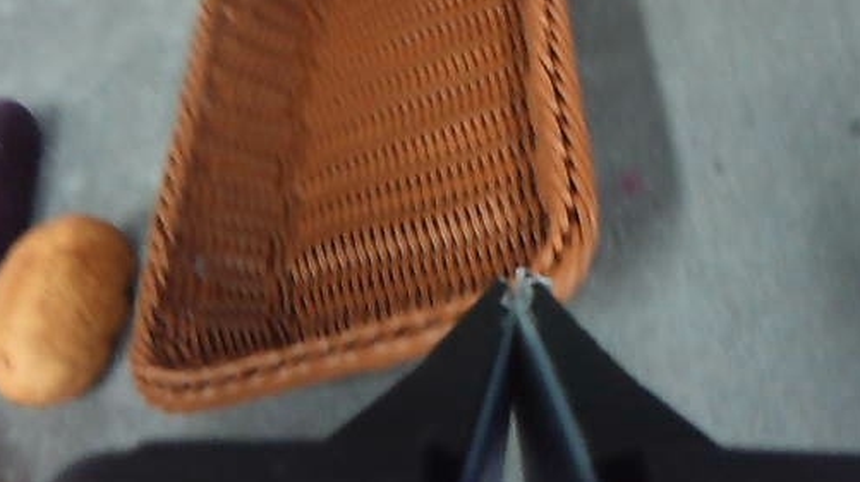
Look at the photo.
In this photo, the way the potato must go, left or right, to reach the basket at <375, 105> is right.
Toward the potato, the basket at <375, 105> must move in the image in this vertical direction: down.
